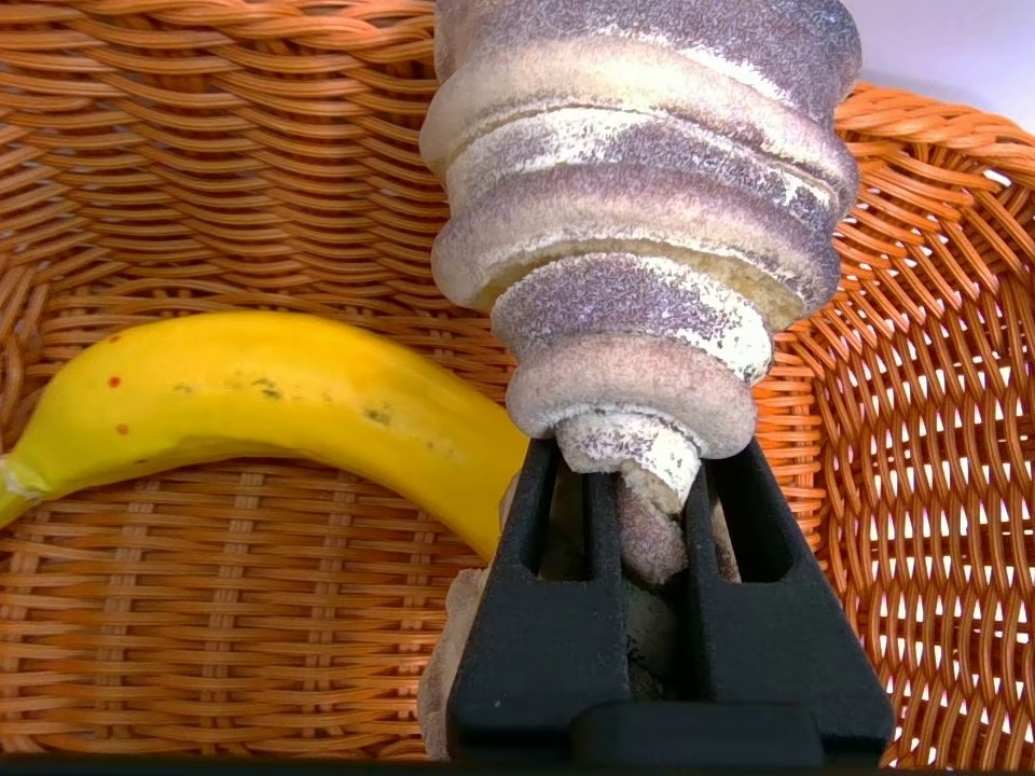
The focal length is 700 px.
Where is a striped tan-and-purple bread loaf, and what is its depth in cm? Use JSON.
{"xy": [640, 160], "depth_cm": 8.5}
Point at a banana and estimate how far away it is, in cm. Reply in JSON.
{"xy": [209, 386], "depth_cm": 14.9}
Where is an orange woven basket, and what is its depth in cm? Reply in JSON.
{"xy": [147, 165], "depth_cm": 15.9}
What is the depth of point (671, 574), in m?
0.084
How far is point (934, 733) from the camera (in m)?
0.179
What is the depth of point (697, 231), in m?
0.084
